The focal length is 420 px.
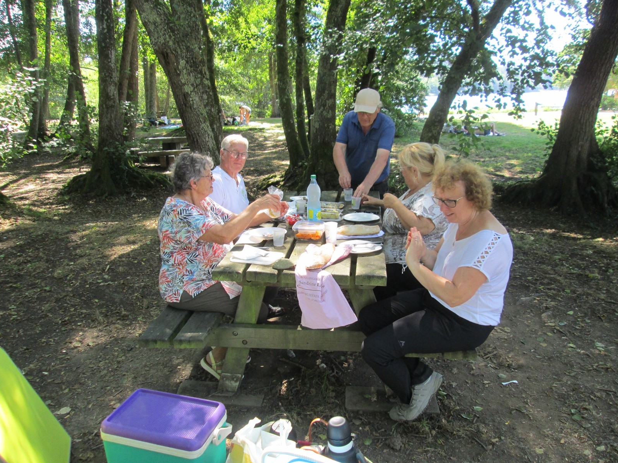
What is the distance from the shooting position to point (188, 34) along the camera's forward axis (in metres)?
5.18

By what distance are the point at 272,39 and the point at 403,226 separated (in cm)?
764

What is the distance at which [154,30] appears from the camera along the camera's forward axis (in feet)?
16.4

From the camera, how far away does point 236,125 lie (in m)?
21.0

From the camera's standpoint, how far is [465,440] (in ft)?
7.77

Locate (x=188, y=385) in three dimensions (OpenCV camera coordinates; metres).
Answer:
(-0.81, 1.03, 2.82)

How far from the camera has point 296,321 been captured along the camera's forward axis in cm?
364

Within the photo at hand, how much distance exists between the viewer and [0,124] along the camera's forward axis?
268 inches

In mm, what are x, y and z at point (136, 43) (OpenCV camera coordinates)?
(-4909, -5358, 11962)

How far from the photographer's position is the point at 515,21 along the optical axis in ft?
18.6

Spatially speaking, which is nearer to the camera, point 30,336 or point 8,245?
point 30,336

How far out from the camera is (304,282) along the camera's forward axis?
237cm

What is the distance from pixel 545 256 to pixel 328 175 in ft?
10.9

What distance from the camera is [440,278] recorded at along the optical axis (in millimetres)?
2169

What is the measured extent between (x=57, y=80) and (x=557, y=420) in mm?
15593

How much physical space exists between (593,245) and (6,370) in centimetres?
604

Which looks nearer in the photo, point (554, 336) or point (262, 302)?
point (262, 302)

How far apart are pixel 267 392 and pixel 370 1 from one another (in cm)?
670

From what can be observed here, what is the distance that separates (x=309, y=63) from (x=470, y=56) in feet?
17.0

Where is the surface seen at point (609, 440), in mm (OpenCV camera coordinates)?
(1683, 1170, 2363)

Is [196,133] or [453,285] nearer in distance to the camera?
[453,285]

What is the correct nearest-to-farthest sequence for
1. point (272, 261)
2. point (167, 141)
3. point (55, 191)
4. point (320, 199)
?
point (272, 261)
point (320, 199)
point (55, 191)
point (167, 141)

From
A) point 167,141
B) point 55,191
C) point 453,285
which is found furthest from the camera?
point 167,141
